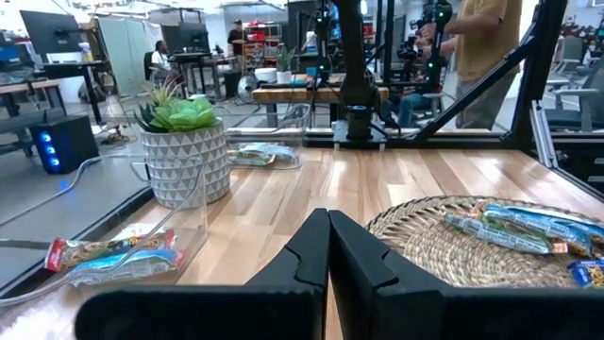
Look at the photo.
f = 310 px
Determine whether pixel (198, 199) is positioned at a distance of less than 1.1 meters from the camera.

Yes

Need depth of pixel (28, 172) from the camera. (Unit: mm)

3245 millimeters

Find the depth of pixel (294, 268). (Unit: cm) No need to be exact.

6 centimeters

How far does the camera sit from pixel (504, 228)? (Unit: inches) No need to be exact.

14 inches

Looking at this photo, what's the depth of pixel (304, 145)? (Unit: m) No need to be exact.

0.78 meters

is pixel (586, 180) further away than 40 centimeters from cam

Yes

